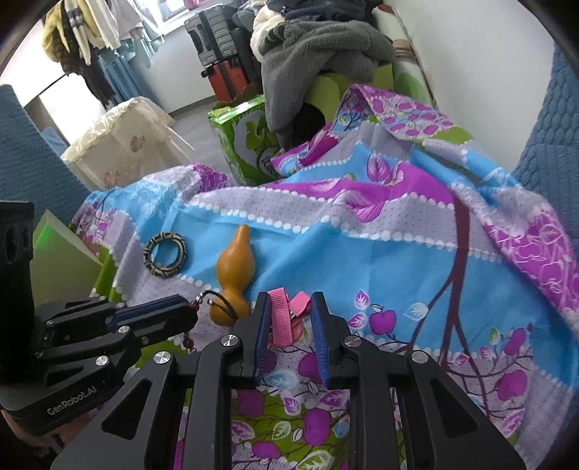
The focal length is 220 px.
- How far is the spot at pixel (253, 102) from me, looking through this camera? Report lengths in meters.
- 0.564 metres
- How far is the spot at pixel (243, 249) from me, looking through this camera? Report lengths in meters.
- 0.168 metres
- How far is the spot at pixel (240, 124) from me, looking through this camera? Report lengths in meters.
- 0.558 metres
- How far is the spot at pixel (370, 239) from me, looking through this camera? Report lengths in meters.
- 0.156 metres
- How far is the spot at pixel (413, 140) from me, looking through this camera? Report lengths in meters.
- 0.238 metres
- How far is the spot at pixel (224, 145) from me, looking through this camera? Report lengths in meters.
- 0.618 metres
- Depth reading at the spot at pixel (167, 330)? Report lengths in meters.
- 0.108 metres
